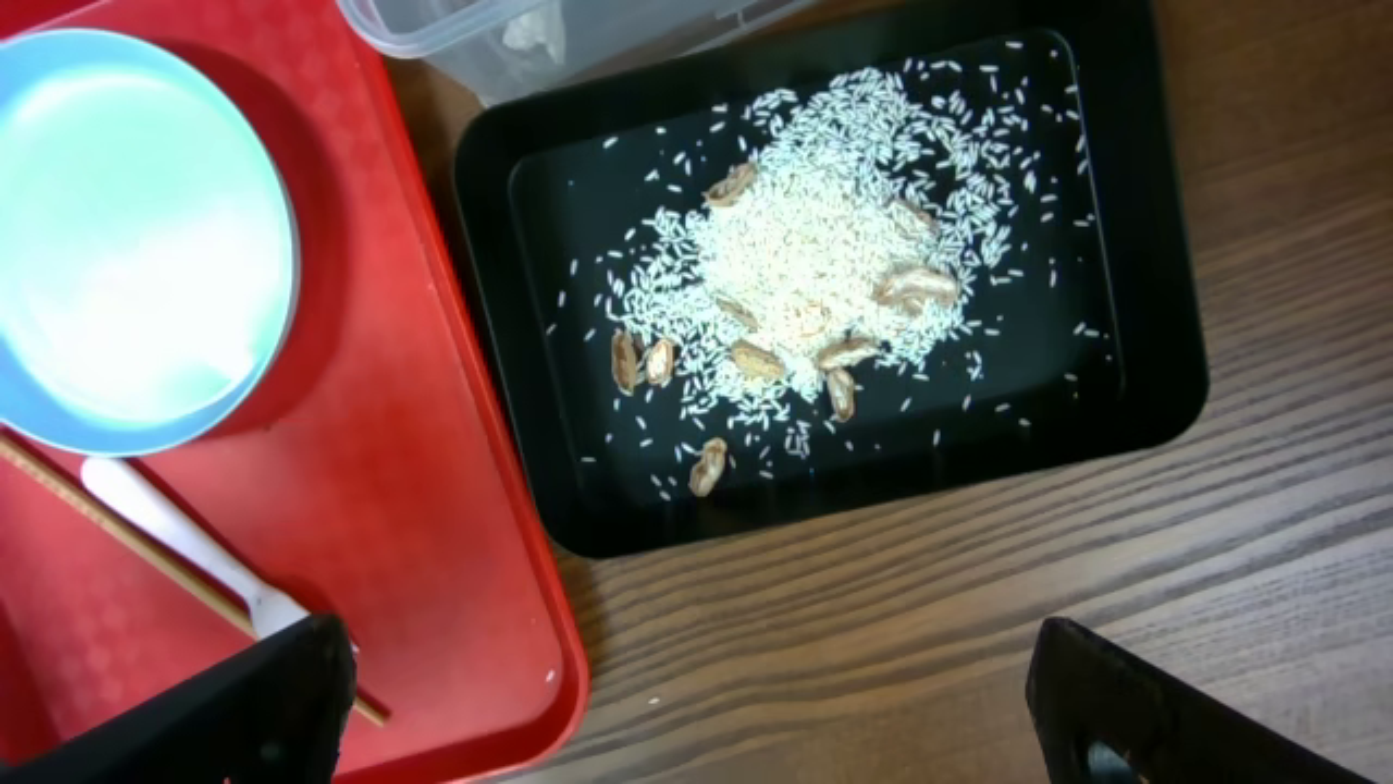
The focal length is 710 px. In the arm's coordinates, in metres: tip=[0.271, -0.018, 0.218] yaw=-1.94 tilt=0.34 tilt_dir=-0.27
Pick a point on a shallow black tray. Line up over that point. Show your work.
Shallow black tray: pixel (553, 194)
Spot straight below the gripper: (710, 422)
Gap right in the picture ≈ -0.070 m
Gap up in the picture ≈ 0.101 m
Picture right, in the arm's axes = (cos(yaw), sin(yaw)) = (cos(-1.94), sin(-1.94)) = (-0.361, -0.933)
Picture up, in the arm's axes = (-sin(yaw), cos(yaw)) = (0.933, -0.361)
Move = gap right · picture right + gap up · picture up = -0.070 · (-0.361, -0.933) + 0.101 · (0.933, -0.361) = (0.120, 0.029) m
Goal = tip + move = (0.271, -0.018) + (0.120, 0.029) = (0.391, 0.011) m
Distance to move = √(0.120² + 0.029²) = 0.123 m
Lined up before moving (within 0.02 m)? 0.123 ≥ 0.02, so no
